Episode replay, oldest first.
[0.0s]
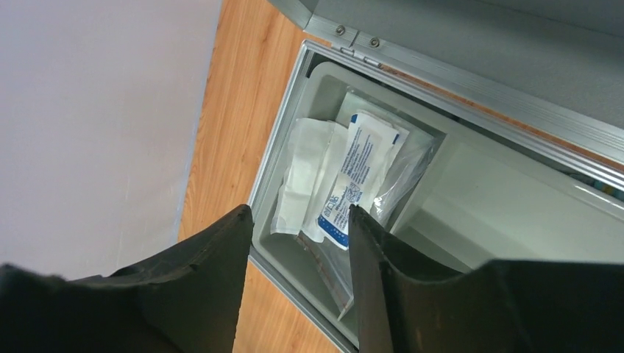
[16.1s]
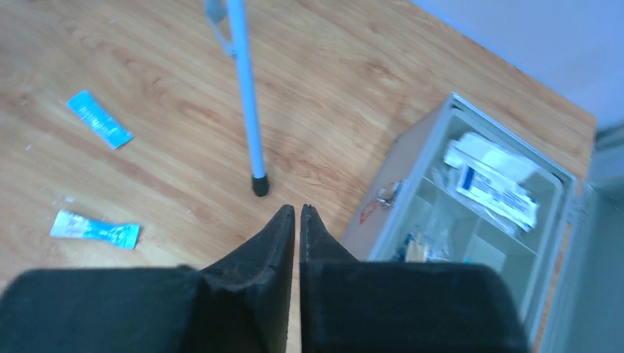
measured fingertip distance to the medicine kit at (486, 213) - 0.237 m
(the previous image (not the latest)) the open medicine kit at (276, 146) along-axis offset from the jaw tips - 0.064 m
